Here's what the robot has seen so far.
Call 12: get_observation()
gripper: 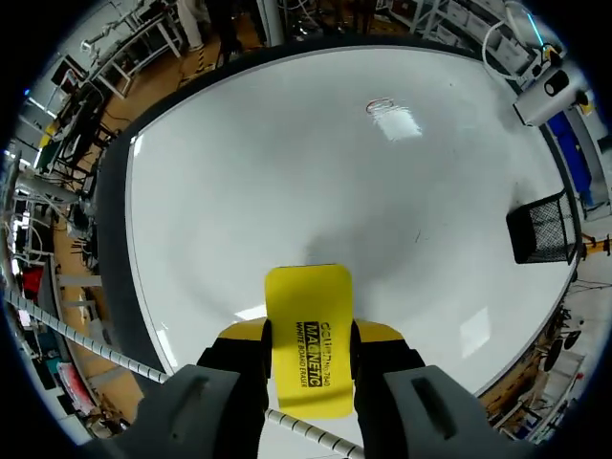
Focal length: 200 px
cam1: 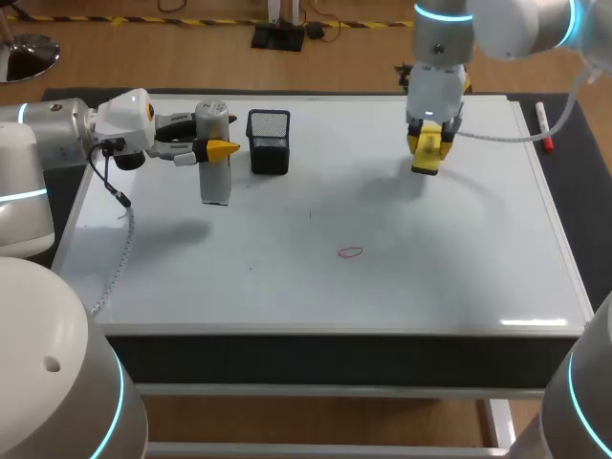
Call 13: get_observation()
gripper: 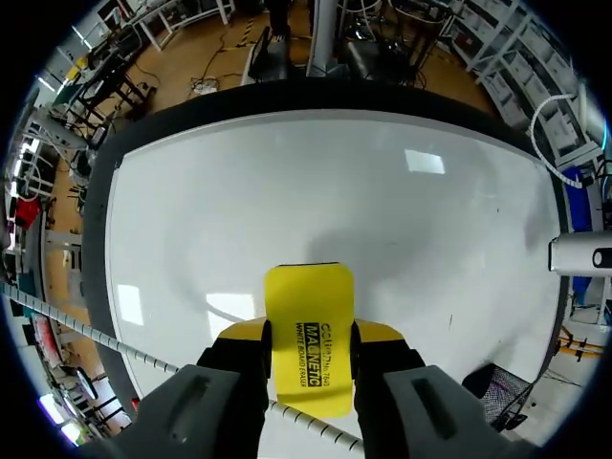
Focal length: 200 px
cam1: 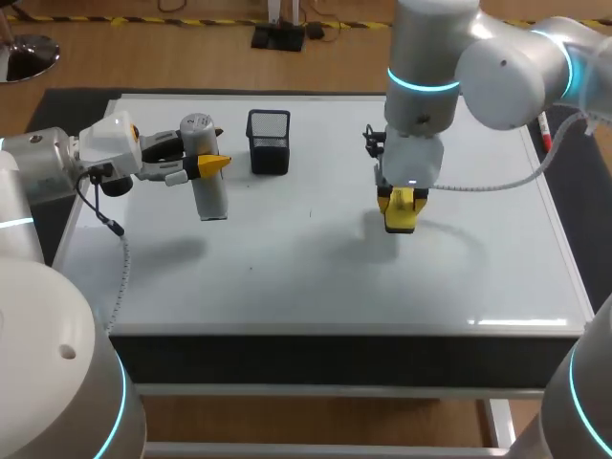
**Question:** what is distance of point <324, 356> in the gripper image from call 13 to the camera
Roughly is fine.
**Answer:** 9cm

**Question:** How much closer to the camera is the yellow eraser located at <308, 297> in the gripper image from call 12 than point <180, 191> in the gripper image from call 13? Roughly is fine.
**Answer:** 8cm

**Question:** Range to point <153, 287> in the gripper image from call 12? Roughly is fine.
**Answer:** 19cm

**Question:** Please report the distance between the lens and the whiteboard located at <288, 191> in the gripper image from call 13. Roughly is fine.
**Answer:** 18cm

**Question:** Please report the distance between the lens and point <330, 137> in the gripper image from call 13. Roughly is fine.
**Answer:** 19cm

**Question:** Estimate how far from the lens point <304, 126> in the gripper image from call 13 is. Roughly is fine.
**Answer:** 19cm

